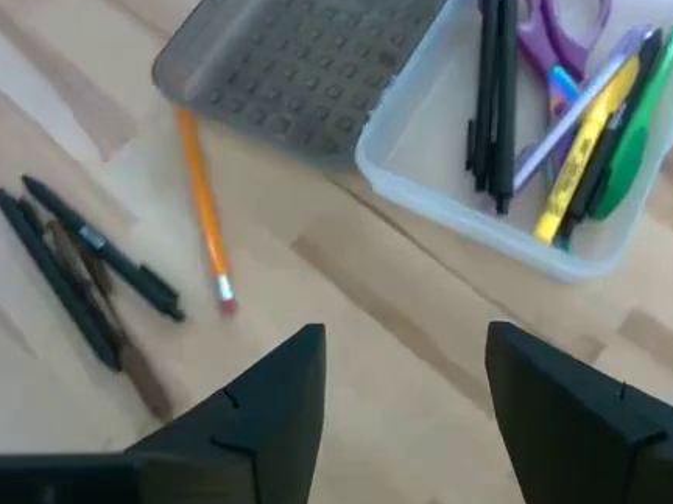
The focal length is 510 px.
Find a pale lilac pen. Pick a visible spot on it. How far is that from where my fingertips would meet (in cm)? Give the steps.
Where the fingertips would meet: at (421, 353), depth: about 10.9 cm
Pale lilac pen: at (583, 101), depth: about 26.2 cm
Forward = object depth - fingertip depth = 26.2 - 10.9 = 15.3 cm
Right of the fingertips: about 9.9 cm
Down from the fingertips: about -10.4 cm
Distance = sqrt(forward^2 + right^2 + down^2) = sqrt(15.3^2 + 9.9^2 + (-10.4)^2) = 21.0 cm
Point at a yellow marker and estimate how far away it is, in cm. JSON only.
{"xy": [589, 136], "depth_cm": 25.6}
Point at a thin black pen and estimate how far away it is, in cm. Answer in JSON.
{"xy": [102, 249], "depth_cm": 28.3}
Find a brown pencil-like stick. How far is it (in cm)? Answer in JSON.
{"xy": [112, 324], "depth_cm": 27.1}
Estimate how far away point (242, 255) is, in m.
0.278
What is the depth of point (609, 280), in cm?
25.0
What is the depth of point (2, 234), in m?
0.301
